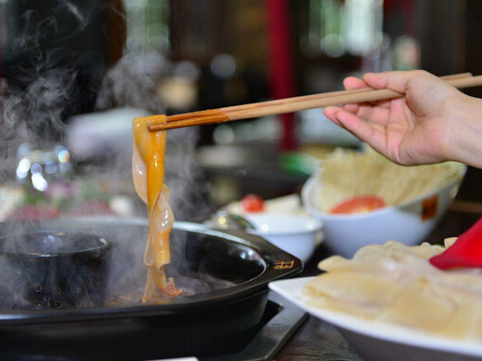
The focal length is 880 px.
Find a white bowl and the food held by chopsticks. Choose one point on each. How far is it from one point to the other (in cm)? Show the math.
White bowl: pixel (380, 220), depth ≈ 85.1 cm
Food held by chopsticks: pixel (155, 205), depth ≈ 71.0 cm
Difference across the image ≈ 20.8 cm
Depth difference = 85.1 - 71.0 = 14.1 cm
Straight-line distance = √(difference across the image² + depth difference²) = √(20.8² + 14.1²) = 25.1 cm
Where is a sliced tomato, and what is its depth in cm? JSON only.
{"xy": [359, 204], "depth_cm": 92.5}
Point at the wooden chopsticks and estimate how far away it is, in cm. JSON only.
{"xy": [303, 104], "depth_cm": 72.0}
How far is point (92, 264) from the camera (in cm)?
67.1
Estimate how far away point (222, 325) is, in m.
0.602
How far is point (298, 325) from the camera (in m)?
0.678
